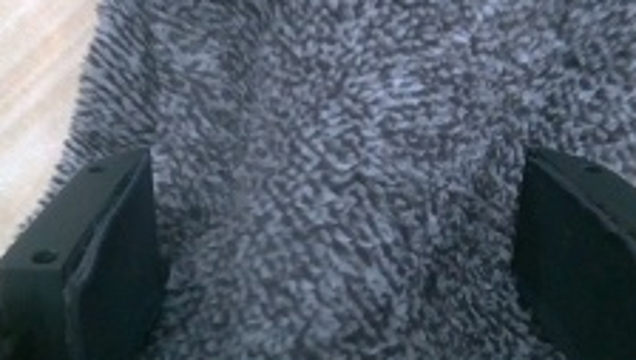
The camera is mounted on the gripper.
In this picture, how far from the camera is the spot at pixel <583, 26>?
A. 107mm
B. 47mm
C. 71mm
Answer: A. 107mm
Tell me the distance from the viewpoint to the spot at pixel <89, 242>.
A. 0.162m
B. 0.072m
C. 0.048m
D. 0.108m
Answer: B. 0.072m
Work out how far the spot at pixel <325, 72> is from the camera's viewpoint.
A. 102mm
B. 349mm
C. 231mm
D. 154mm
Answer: A. 102mm
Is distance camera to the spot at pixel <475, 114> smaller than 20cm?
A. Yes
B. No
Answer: A. Yes
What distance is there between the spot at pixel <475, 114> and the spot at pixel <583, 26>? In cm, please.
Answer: 2.6cm
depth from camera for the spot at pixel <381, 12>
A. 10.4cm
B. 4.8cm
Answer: A. 10.4cm
